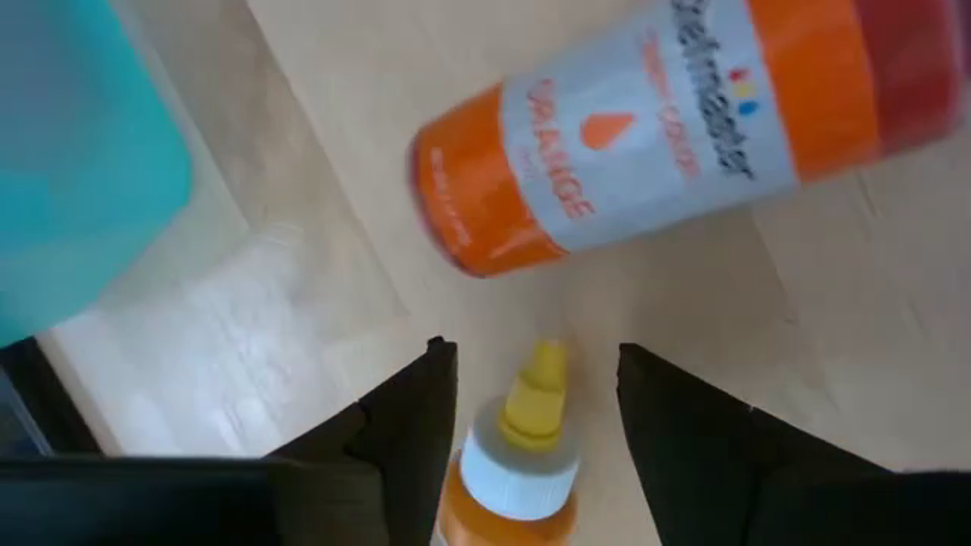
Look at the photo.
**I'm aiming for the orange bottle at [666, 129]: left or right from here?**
Right.

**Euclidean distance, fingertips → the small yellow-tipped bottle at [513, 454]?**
~20 millimetres.

